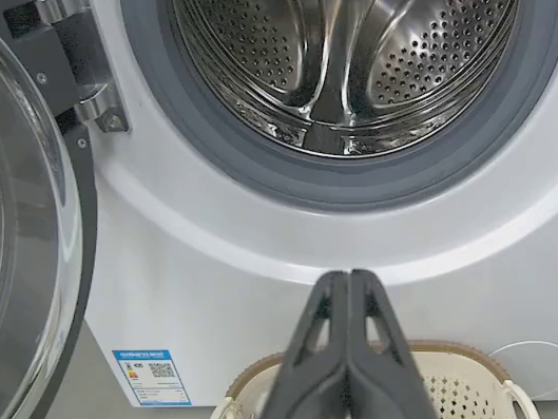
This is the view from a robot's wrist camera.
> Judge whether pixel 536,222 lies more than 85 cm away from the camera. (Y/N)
N.
